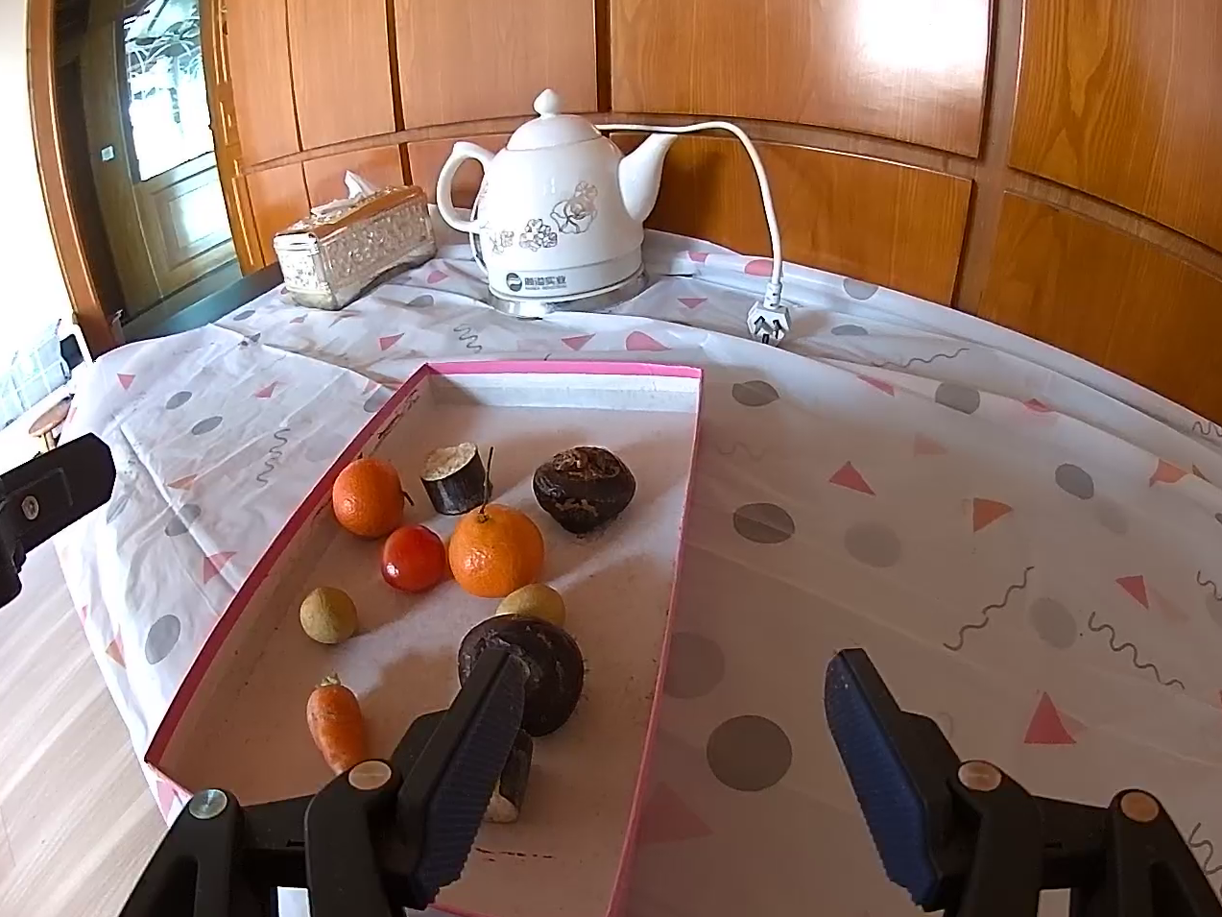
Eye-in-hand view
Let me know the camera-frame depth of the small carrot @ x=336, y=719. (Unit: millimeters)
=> 177
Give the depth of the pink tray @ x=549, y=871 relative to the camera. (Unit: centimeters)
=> 16
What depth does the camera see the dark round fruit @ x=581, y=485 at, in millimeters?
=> 269
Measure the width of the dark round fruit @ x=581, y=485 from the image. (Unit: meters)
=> 0.04
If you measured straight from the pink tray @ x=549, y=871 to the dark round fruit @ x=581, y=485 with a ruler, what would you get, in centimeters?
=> 17
